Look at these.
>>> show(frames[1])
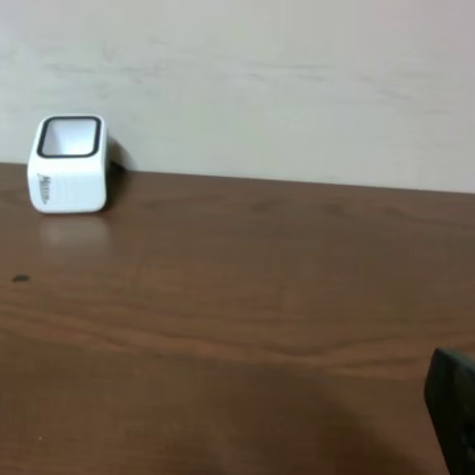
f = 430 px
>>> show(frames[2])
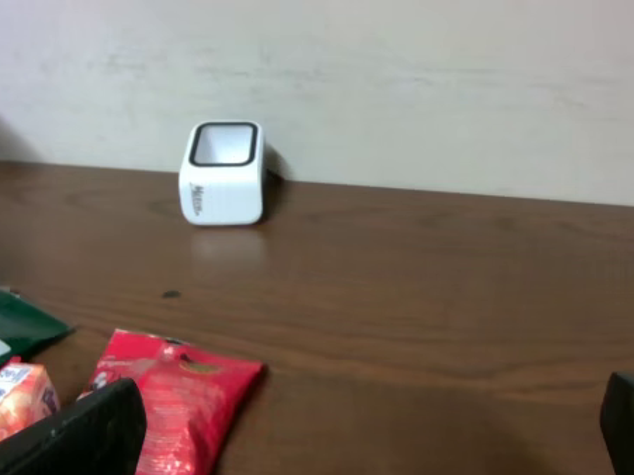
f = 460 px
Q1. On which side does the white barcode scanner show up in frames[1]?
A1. left

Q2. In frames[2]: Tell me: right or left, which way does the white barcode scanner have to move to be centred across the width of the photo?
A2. right

